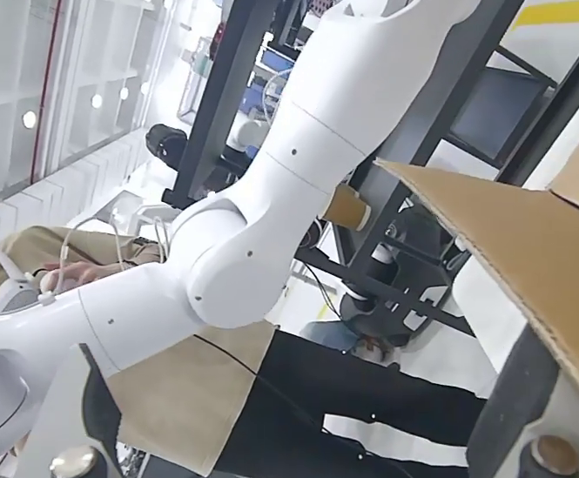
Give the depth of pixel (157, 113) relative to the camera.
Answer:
It's roughly 553.3 cm from the lens.
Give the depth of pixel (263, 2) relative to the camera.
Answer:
It's roughly 66.5 cm from the lens.
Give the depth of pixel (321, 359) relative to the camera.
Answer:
It's roughly 95.7 cm from the lens.
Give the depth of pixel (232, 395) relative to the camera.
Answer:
It's roughly 78.8 cm from the lens.
